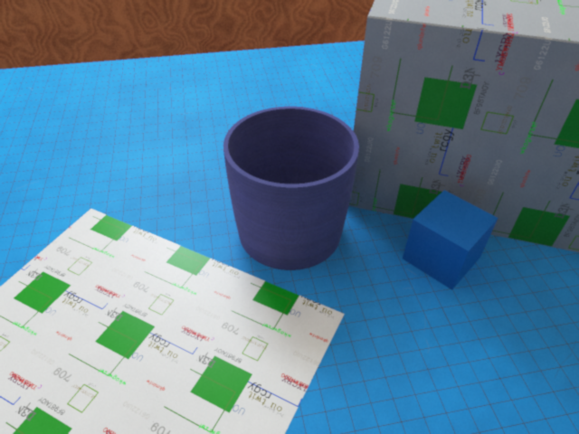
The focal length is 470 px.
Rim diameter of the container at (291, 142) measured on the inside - 3 inches
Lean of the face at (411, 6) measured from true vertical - 90 deg
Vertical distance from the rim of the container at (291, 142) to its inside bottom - 3 inches
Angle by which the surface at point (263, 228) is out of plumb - 3 deg
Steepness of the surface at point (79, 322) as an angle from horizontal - 0 deg
